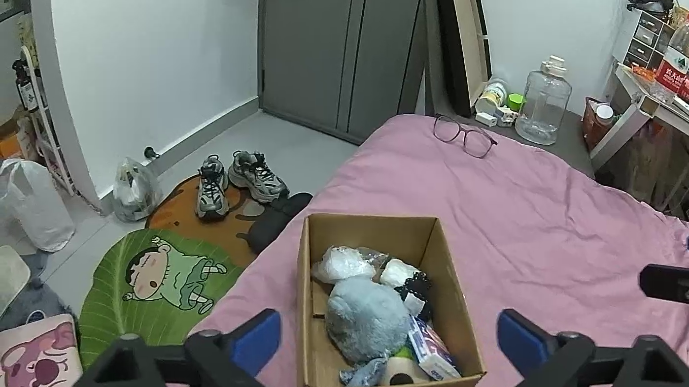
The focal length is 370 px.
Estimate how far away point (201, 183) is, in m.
1.09
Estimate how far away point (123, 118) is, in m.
0.97
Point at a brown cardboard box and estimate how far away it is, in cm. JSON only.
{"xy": [417, 241], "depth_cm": 44.5}
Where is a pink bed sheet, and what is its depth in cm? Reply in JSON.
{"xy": [546, 242], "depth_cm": 56.0}
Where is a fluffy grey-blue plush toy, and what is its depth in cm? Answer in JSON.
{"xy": [368, 318], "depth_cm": 34.2}
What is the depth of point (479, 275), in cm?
49.0
